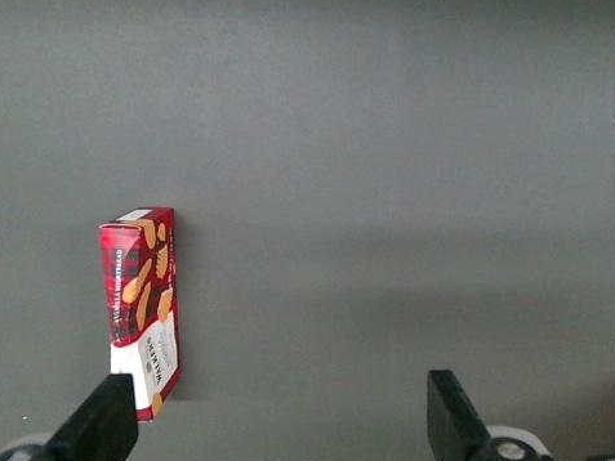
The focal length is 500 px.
How much extra distance from the camera does the spot at pixel (177, 435) have compared with the spot at pixel (460, 424)?
0.479 meters
What is the direct line distance between the spot at pixel (301, 4) and the spot at pixel (177, 435)?
0.502 meters
How much distance separates the camera from the spot at pixel (301, 4)?
0.504 meters
How far is the spot at pixel (414, 375) from me, looking through this camera?
0.598 meters
